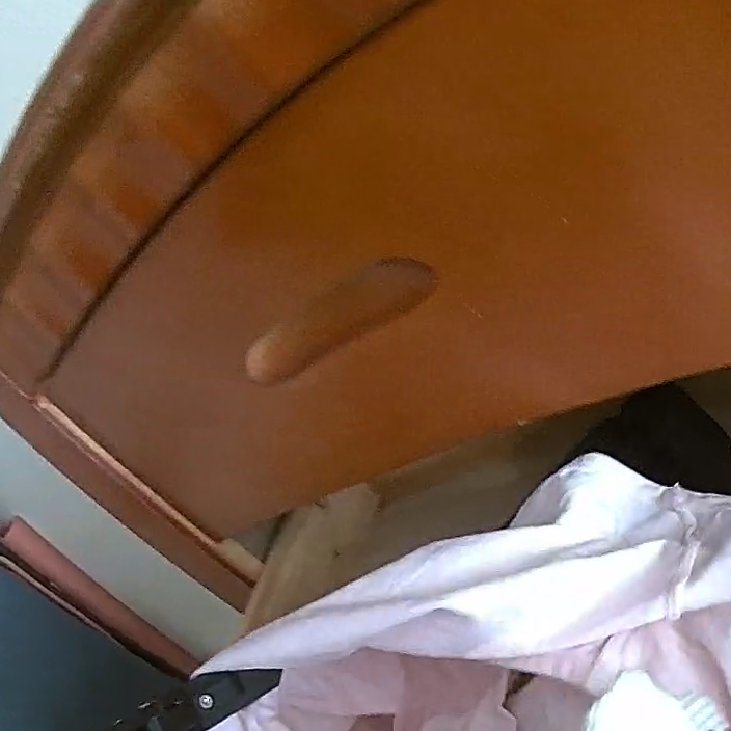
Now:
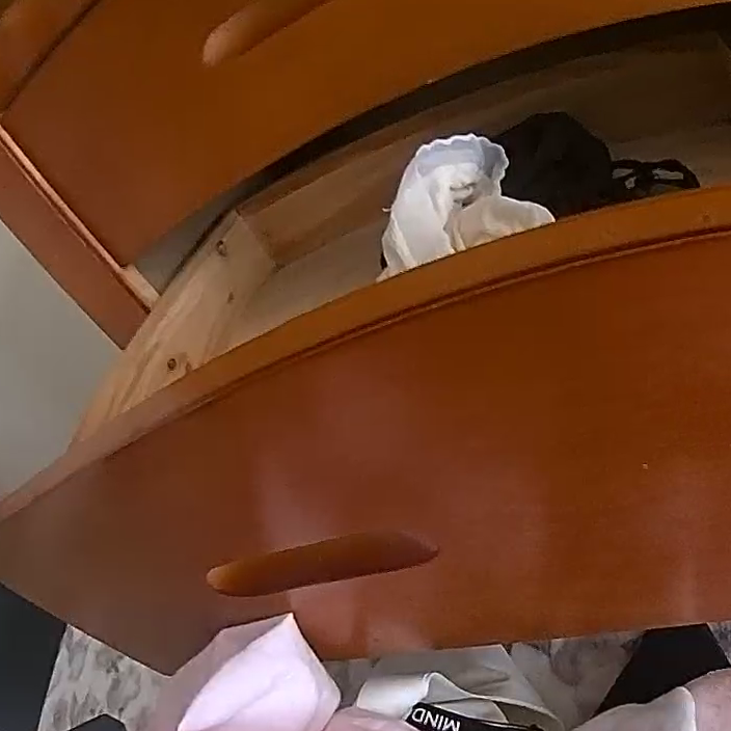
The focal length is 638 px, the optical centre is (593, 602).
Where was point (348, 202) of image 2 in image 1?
[449, 451]
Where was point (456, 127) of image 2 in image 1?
hidden
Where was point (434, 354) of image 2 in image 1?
out of view
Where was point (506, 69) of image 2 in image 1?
hidden
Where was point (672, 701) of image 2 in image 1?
out of view
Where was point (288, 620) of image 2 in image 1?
out of view
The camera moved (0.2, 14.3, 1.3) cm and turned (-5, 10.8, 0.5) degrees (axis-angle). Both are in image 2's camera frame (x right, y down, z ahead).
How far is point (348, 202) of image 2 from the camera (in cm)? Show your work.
Same point in image 1: (449, 451)
Lens distortion: too large to triangulate
Depth ≈ 34.9 cm
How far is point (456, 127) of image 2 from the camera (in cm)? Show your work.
Same point in image 1: hidden, so can't triangulate
Depth ≈ 30.7 cm
